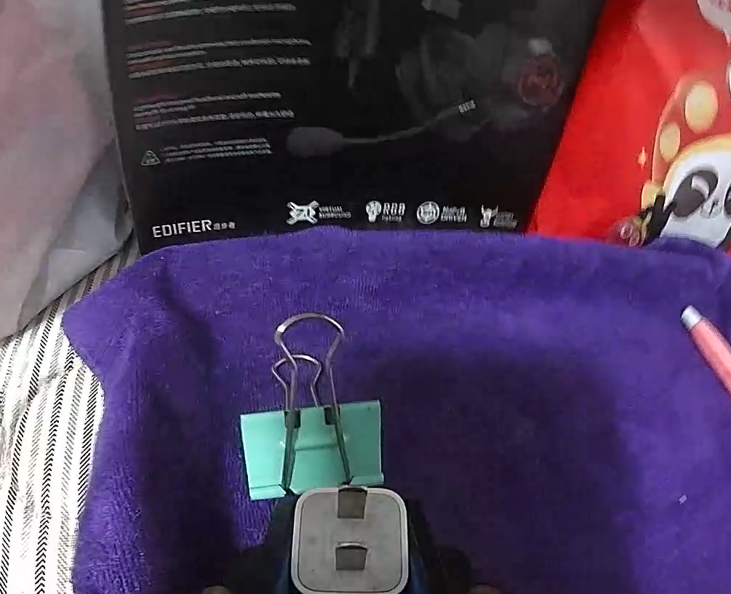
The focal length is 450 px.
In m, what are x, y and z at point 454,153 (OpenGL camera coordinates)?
(0.042, 0.070, -0.204)

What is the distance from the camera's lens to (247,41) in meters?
0.15

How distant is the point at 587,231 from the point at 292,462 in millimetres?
201

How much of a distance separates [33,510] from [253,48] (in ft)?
0.61

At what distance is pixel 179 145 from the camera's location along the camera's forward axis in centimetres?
17.0

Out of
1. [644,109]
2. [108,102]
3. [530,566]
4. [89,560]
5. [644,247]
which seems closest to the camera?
[89,560]

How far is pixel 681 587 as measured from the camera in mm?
108

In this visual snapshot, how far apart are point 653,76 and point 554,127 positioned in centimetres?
6.3

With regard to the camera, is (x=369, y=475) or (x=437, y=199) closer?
(x=369, y=475)

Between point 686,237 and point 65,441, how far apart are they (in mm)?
338

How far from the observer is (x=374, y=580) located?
0.08 m

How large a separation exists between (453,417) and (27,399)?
16.9 cm

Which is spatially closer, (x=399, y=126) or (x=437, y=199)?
(x=399, y=126)

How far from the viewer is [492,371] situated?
0.17 m

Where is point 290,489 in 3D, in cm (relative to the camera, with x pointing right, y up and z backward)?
(-2.2, -5.6, -12.0)

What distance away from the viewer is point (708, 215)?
227 mm

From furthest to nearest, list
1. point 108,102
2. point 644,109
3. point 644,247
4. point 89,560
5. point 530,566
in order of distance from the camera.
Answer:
1. point 644,247
2. point 644,109
3. point 108,102
4. point 530,566
5. point 89,560

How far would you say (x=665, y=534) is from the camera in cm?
12.4

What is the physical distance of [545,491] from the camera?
0.13m

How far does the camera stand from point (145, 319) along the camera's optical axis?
12.7 centimetres

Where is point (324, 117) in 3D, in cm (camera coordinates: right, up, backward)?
(-1.6, 7.7, -17.9)

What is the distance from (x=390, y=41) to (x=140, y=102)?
0.330 feet

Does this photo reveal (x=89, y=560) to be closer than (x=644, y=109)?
Yes
